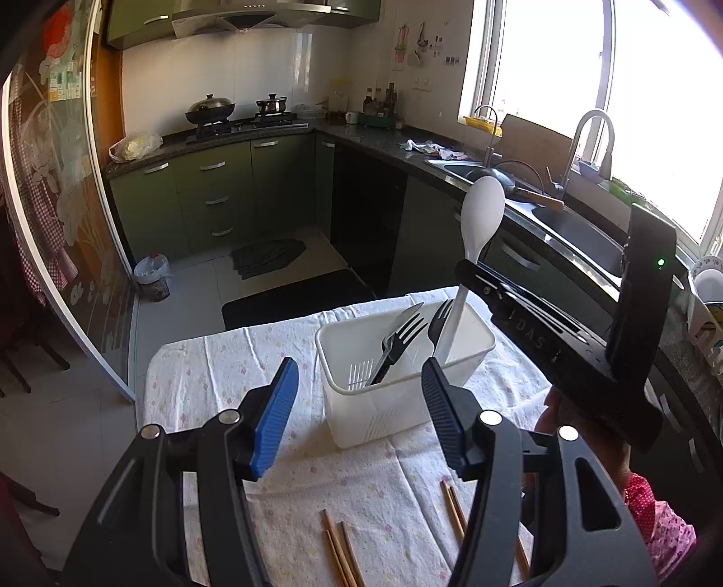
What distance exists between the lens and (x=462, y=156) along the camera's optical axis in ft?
3.554

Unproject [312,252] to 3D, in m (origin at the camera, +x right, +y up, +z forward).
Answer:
(-0.308, 0.287, 1.821)

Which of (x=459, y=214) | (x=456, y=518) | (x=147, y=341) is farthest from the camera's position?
(x=147, y=341)

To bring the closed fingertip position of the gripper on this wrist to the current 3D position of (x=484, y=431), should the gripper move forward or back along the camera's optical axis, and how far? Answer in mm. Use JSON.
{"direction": "back", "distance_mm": 58}

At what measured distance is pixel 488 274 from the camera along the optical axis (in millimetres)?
176

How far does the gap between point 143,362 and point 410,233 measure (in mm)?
1393

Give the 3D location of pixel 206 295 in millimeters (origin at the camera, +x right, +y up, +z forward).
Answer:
(-889, 4, 1447)

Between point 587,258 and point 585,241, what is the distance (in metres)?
0.351

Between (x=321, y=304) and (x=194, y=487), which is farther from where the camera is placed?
(x=321, y=304)

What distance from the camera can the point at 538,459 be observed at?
6.2 centimetres

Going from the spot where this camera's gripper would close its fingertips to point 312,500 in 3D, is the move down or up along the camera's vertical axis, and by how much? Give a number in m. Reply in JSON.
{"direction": "down", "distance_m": 0.183}

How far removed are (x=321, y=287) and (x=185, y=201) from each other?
98.1cm

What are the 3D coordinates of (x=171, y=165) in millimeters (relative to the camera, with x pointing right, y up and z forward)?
(-1023, 712, 1142)

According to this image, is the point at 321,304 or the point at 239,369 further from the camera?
the point at 321,304

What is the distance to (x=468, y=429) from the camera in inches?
3.01

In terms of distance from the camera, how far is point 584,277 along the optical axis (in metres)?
0.473

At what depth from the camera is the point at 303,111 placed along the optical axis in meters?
1.727

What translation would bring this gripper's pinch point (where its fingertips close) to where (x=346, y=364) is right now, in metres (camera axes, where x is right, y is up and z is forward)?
(-0.011, -0.027, 0.114)

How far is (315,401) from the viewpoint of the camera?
327 millimetres

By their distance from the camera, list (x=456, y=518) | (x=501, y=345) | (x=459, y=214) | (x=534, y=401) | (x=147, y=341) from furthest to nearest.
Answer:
1. (x=147, y=341)
2. (x=459, y=214)
3. (x=501, y=345)
4. (x=534, y=401)
5. (x=456, y=518)

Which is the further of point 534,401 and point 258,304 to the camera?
point 258,304

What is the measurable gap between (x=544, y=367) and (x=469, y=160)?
1206 mm

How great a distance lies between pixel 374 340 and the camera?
0.793ft

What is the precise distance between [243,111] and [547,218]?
6.580ft

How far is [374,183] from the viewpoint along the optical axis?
1135 millimetres

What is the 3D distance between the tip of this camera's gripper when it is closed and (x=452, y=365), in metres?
0.100

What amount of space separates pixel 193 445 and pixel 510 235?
2.479 ft
